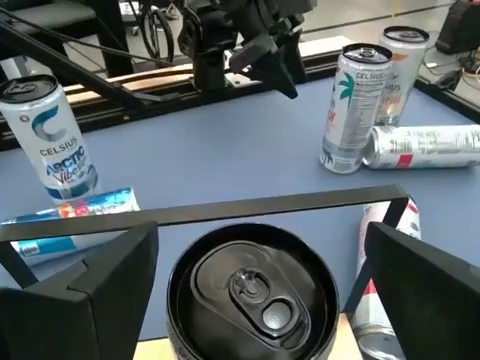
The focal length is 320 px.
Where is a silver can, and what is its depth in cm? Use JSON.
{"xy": [459, 145], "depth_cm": 40.5}
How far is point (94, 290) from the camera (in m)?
0.063
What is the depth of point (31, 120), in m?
0.286
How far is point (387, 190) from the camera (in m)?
0.163
